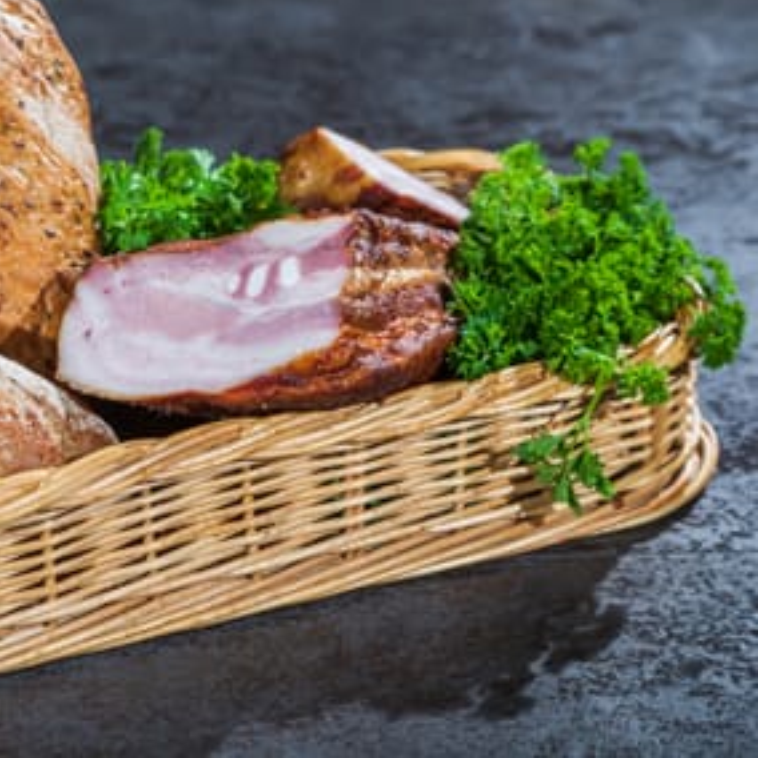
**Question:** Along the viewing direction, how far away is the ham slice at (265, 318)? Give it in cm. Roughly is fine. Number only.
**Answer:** 116

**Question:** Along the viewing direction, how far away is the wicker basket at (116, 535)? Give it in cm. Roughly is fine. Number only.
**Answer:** 114

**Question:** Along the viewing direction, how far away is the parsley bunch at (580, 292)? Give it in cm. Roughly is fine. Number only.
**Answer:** 118

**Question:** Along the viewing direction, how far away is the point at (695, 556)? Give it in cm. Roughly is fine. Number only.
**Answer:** 120

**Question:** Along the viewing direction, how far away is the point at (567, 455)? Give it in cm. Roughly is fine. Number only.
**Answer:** 118

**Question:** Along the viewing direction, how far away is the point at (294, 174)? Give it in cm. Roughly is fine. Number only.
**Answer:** 131

